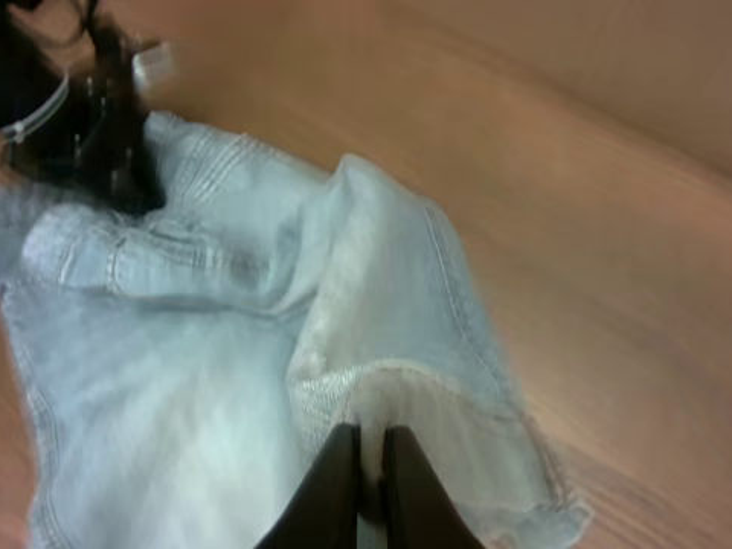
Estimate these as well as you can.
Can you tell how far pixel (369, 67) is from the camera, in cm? 48.1 cm
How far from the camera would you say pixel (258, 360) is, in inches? 14.6 in
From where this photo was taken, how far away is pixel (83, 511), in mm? 342 mm
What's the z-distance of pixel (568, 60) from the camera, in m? 0.424 m
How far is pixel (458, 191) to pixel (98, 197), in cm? 28.3 cm
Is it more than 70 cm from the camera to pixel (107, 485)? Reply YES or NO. NO
